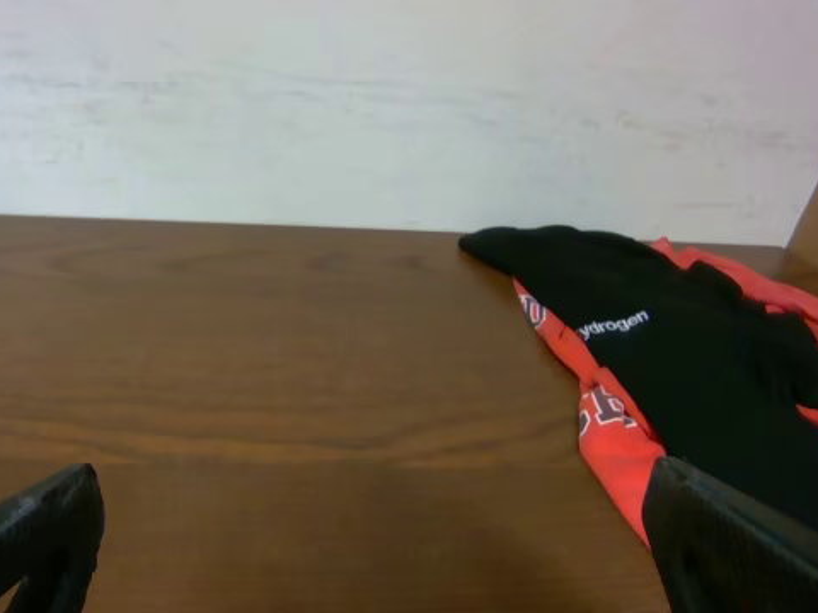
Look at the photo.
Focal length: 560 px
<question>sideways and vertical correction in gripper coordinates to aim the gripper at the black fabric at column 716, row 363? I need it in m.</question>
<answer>0.236 m right / 0.121 m down</answer>
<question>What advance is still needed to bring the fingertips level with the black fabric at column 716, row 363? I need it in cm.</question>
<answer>25.4 cm</answer>
